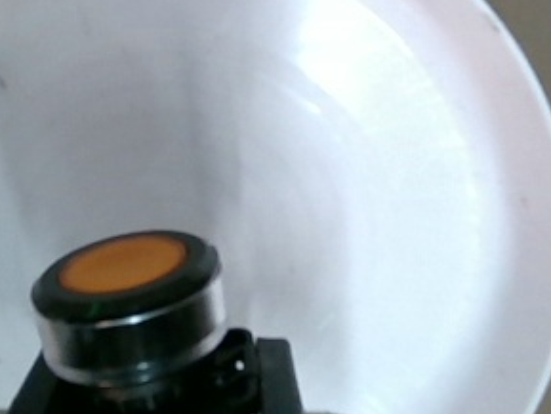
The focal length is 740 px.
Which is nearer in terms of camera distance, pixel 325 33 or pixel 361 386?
pixel 325 33

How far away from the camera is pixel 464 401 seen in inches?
7.48

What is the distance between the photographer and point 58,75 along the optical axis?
0.16 metres

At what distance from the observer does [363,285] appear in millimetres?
182

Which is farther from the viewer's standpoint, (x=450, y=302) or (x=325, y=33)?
(x=450, y=302)

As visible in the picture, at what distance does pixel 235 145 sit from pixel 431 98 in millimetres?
45

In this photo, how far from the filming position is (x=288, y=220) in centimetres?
17.5

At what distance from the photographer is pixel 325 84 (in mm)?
164

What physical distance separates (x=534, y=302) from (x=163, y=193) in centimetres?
9.0

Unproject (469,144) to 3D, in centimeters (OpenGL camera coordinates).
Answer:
(4.4, 1.5, -17.0)

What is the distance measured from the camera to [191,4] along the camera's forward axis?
6.08 inches

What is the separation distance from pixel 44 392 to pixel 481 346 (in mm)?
104

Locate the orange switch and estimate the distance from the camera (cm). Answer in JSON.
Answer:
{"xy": [124, 294], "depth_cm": 12.6}

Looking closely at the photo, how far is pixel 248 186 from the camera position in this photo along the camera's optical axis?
0.561 feet

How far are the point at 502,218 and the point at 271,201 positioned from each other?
0.176ft

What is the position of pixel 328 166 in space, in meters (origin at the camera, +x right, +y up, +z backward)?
(0.012, 0.010, -0.171)

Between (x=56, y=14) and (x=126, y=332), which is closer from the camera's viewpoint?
(x=126, y=332)

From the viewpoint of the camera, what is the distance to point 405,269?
0.18 m

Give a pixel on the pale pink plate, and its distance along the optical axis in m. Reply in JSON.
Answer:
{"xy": [180, 35], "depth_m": 0.157}
